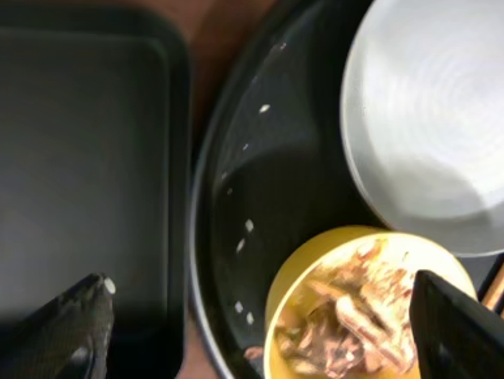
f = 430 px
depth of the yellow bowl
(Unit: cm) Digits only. 23.4
